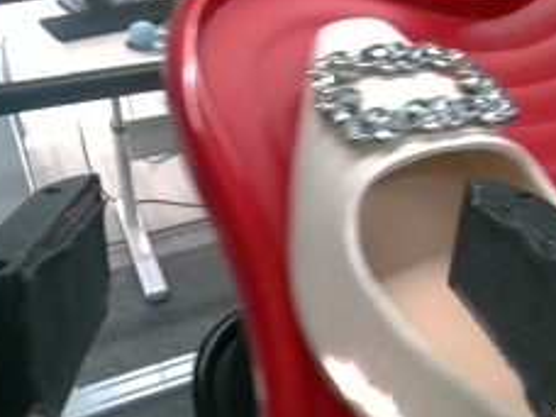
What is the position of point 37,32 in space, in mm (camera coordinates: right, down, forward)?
(-541, -395, 1169)

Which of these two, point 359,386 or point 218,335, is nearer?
point 359,386

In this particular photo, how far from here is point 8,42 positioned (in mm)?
1240

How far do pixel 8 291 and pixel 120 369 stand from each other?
136.3cm

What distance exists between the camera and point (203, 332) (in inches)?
56.51

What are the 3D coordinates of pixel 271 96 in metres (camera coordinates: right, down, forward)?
(-0.003, -0.042, 0.200)

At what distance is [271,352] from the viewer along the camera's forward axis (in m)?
0.158

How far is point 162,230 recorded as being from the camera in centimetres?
178.5

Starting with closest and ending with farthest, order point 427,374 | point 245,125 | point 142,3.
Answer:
point 427,374
point 245,125
point 142,3

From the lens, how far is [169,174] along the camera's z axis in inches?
81.70

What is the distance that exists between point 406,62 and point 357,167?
48 millimetres

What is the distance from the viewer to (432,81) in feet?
0.566

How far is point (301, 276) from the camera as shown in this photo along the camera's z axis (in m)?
0.154

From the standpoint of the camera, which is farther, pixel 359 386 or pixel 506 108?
pixel 506 108

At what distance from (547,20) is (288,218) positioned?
0.162 metres

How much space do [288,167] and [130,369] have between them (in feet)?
4.165

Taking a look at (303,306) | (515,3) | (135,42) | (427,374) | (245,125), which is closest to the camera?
(427,374)

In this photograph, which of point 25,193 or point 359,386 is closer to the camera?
point 359,386

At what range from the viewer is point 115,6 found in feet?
4.281

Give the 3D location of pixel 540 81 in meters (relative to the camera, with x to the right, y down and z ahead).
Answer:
(0.111, -0.053, 0.231)

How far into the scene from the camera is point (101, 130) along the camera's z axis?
1603 mm

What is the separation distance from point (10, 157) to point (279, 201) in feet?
4.719

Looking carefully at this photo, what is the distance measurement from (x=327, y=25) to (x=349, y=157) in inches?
3.25
